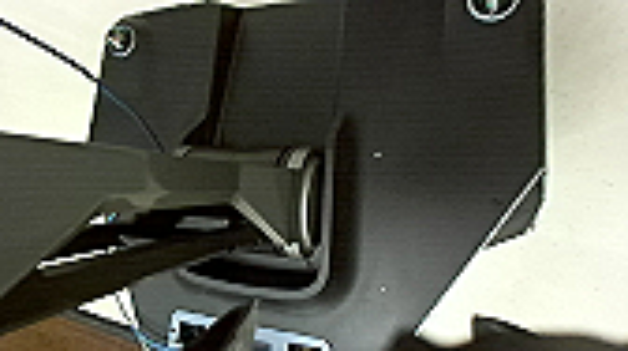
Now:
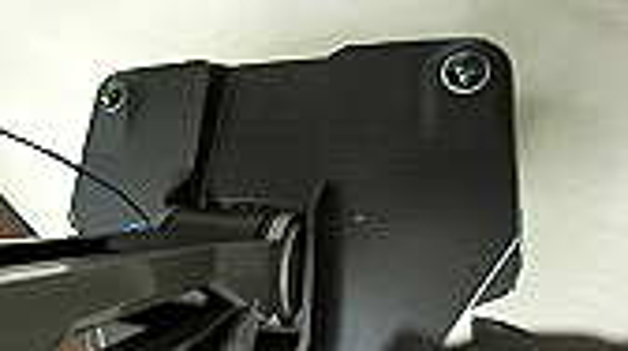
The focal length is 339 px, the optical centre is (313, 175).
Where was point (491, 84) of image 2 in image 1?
[521, 8]
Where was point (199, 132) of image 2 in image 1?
[213, 73]
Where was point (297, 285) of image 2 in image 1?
[315, 220]
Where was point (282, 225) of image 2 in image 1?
[300, 158]
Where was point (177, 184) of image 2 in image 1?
[192, 126]
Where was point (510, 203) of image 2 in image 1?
[536, 131]
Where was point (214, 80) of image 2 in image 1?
[226, 20]
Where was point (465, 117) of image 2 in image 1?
[492, 48]
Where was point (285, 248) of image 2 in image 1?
[304, 181]
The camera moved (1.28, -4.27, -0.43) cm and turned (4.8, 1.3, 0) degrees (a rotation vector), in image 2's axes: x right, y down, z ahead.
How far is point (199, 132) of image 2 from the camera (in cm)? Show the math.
Match in image 1: (213, 73)
Lens distortion: small
Without the rotation = (213, 73) rotated by (-4.8, -1.3, 0) degrees = (207, 103)
Shift in y = 103 - 132 = -29 px
Pixels from centre = 103 - 175 = -72 px
Depth = (focal length * move down - pixels from centre * move ahead) / shift = (339 * (-4.27) - (-72) * (-0.43)) / (-29) = (-1447.53 - 30.96) / (-29) = -1478.49 / (-29) = 51.0 cm
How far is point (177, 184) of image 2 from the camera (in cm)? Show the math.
Match in image 1: (192, 126)
Lens distortion: small
Without the rotation = (192, 126) rotated by (-4.8, -1.3, 0) degrees = (184, 154)
Shift in y = 154 - 184 = -30 px
Pixels from centre = 154 - 175 = -21 px
Depth = (focal length * move down - pixels from centre * move ahead) / shift = (339 * (-4.27) - (-21) * (-0.43)) / (-30) = (-1447.53 - 9.03) / (-30) = -1456.56 / (-30) = 48.6 cm
